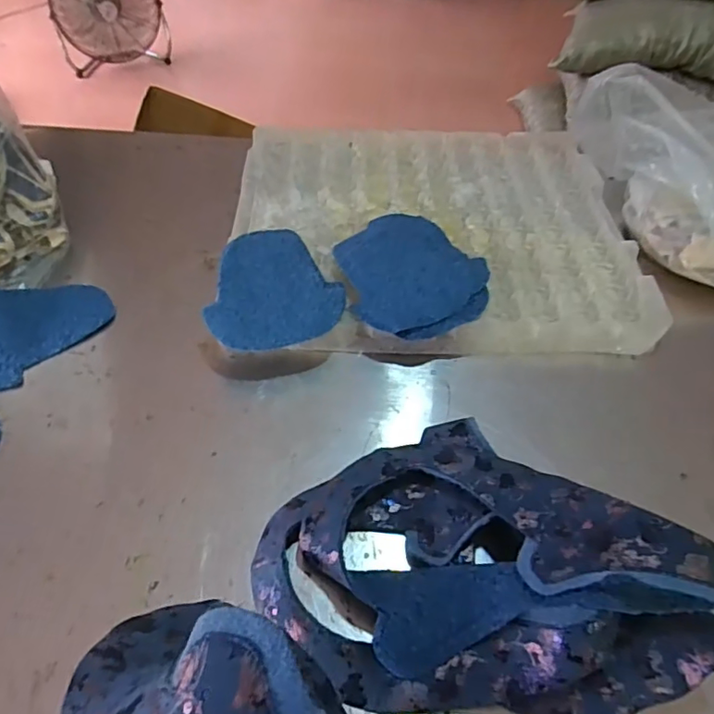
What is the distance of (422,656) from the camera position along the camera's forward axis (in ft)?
1.171

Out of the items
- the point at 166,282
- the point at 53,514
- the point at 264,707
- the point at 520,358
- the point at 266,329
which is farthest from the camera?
the point at 166,282

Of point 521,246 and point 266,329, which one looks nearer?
point 266,329

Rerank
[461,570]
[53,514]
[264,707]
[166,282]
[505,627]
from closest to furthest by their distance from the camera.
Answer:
[264,707] < [505,627] < [461,570] < [53,514] < [166,282]

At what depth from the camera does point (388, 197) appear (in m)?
0.675

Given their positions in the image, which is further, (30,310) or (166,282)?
(166,282)

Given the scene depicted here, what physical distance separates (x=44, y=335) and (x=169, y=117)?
5.490 ft

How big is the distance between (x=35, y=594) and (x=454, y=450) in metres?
0.326

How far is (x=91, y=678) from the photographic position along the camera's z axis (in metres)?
0.213

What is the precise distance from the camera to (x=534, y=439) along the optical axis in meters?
0.481

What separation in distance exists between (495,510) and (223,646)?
267 mm

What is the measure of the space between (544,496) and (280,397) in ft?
0.798

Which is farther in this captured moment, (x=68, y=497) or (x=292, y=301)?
(x=292, y=301)

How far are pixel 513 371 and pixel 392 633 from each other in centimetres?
27.8

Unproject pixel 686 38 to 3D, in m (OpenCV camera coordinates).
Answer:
(1.292, -1.249, 2.146)

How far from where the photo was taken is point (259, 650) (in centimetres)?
16.7

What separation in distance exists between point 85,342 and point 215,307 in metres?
0.141

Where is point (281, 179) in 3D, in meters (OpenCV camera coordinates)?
(-0.096, -0.226, 0.700)

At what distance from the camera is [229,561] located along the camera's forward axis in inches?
15.97

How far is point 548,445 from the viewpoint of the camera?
1.565ft

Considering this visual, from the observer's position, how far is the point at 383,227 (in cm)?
61.4

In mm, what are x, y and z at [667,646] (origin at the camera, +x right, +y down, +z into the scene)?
(188, 175, 331)

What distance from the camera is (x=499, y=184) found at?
0.722 m
